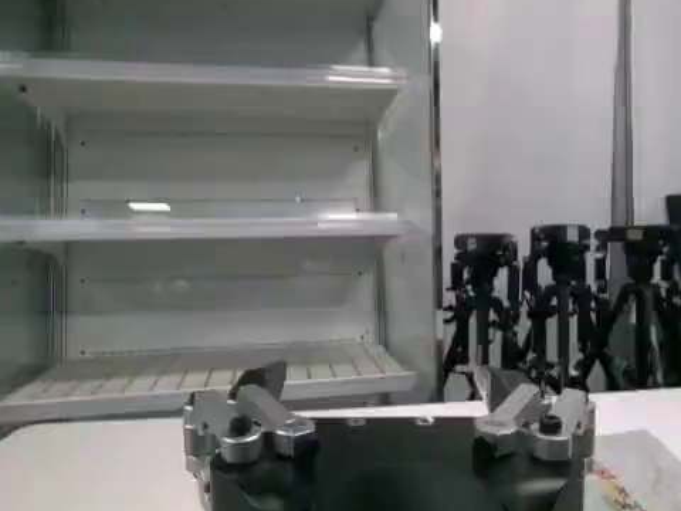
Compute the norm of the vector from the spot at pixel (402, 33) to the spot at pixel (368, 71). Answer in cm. 13.3 cm.
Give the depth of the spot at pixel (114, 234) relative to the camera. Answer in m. 1.016 m.
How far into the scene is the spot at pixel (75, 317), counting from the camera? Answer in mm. 1329 mm.
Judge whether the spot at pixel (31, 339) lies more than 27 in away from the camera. Yep.
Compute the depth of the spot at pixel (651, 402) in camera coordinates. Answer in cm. 69.9 cm.
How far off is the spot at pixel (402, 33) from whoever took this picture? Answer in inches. 45.9 in.
